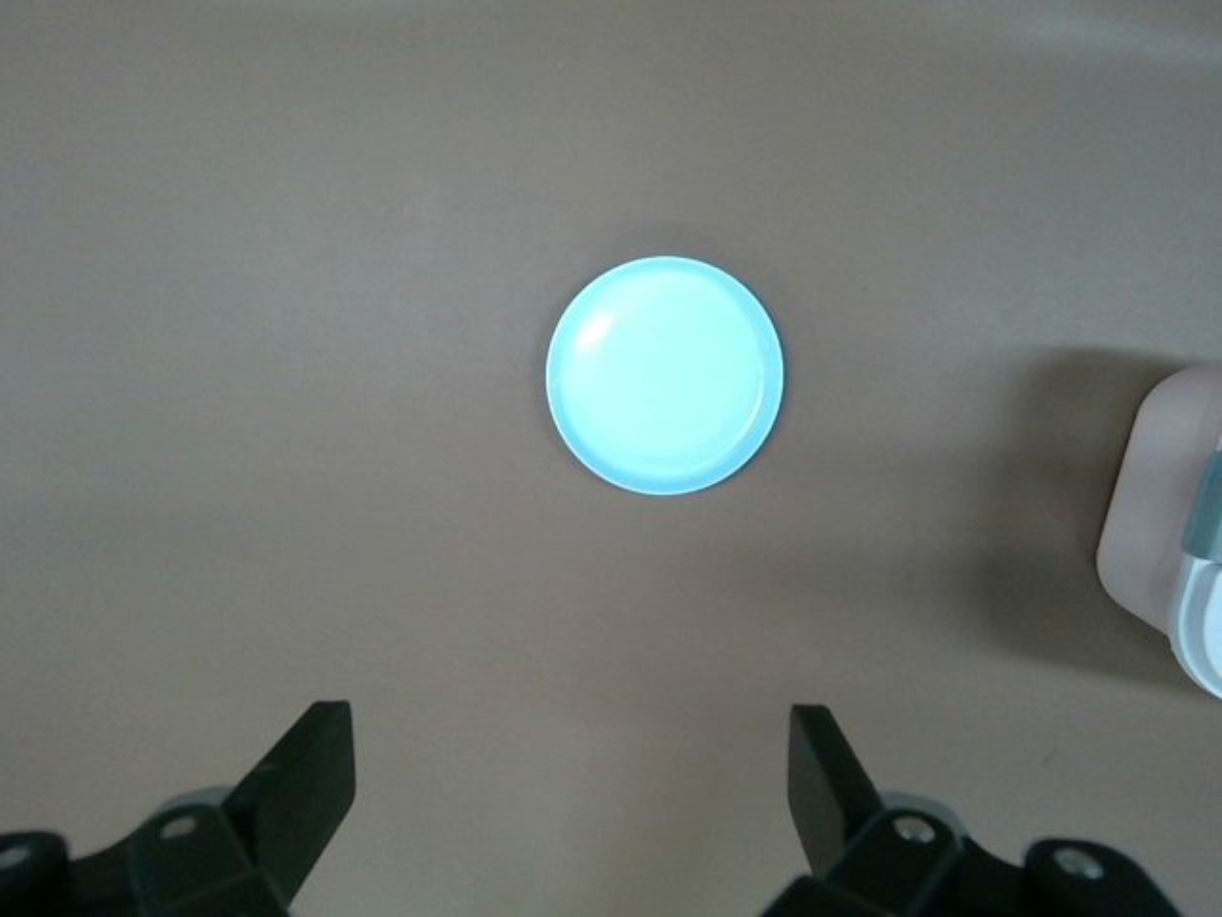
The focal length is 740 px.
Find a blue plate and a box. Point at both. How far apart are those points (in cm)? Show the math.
Blue plate: pixel (667, 375), depth: about 59.0 cm
Box: pixel (1146, 518), depth: about 52.0 cm
Offset across the image: about 35.3 cm
Depth offset = 59.0 - 52.0 = 7.0 cm
Total distance = sqrt(offset across the image^2 + depth offset^2) = sqrt(35.3^2 + 7.0^2) = 36.0 cm
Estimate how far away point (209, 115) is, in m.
0.59
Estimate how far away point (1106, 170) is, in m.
0.56
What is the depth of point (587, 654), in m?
0.63
